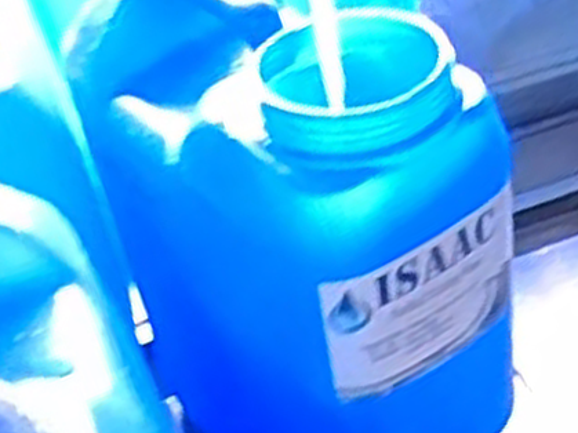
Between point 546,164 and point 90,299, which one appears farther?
point 546,164

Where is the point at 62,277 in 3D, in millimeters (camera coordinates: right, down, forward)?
(-120, 33, 602)

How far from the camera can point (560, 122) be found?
4.245 feet

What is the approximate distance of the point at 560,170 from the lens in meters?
1.319

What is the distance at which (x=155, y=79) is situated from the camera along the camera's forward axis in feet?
2.468

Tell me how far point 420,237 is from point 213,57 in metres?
0.216

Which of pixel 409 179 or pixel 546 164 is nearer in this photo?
pixel 409 179

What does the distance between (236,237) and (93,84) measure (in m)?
0.183

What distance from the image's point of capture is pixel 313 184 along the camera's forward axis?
1.902 feet

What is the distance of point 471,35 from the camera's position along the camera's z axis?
4.062ft

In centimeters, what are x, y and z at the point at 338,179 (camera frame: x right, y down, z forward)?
(2.7, -2.0, 57.7)

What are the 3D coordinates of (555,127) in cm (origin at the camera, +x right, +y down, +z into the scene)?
(32.7, -11.0, 130.1)

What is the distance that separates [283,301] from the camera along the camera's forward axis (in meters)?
0.637

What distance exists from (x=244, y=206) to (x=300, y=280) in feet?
0.175

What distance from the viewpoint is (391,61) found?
0.758 metres

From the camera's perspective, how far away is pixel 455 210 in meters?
0.632

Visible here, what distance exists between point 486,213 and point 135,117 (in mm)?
240

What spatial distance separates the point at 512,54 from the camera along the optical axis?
125.7 cm

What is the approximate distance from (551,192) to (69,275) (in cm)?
72.5

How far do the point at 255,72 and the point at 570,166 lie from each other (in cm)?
79.4
